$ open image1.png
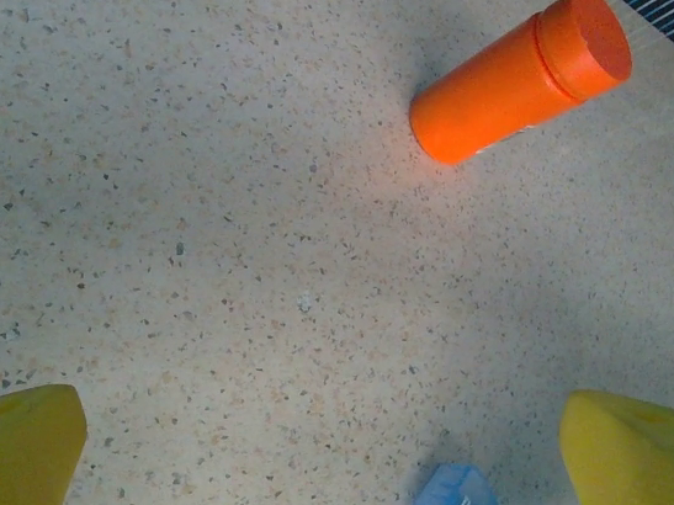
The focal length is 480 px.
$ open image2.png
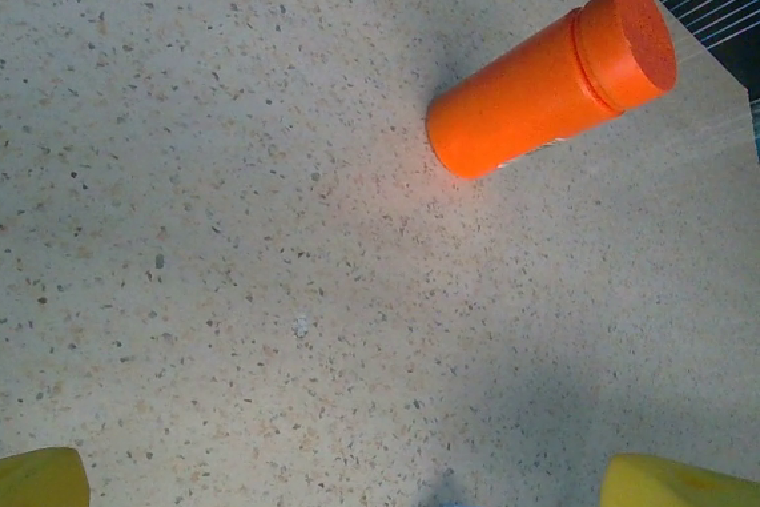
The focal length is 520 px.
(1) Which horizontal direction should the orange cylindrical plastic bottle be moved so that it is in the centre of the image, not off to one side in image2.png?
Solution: Left.
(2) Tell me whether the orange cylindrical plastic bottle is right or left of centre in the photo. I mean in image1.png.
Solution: Right.
